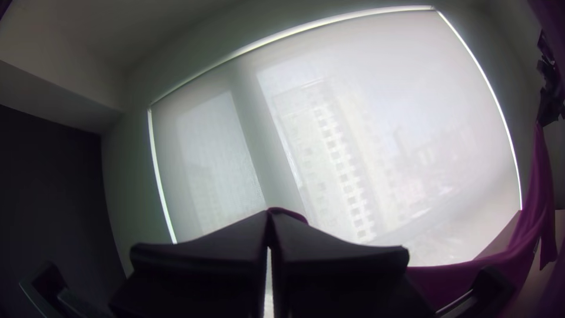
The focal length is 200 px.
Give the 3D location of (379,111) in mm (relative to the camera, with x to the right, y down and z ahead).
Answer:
(464, -216, 733)

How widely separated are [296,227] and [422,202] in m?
0.874

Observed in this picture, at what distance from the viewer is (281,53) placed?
84.9 cm

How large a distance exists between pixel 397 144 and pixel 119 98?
154.7 centimetres

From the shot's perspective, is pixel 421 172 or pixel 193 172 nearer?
pixel 421 172

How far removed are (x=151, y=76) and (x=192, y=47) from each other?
316 mm

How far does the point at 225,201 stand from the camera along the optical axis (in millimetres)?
841

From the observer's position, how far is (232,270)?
3.8 centimetres

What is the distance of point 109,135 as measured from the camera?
108.1cm

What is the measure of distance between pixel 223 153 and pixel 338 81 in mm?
589

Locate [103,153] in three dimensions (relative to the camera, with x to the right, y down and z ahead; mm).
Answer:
(-1169, -68, 1089)

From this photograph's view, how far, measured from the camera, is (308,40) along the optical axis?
2.707ft

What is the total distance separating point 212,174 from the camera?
0.868 metres

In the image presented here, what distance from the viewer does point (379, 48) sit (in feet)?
2.447

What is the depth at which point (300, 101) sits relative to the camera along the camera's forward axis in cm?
81.2

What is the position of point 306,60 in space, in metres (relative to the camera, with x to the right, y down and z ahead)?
(0.171, -0.461, 0.820)

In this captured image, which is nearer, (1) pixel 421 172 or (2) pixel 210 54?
(1) pixel 421 172

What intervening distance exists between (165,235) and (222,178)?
441mm

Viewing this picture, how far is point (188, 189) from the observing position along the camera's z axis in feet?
2.922

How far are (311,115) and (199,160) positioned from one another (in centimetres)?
53.2
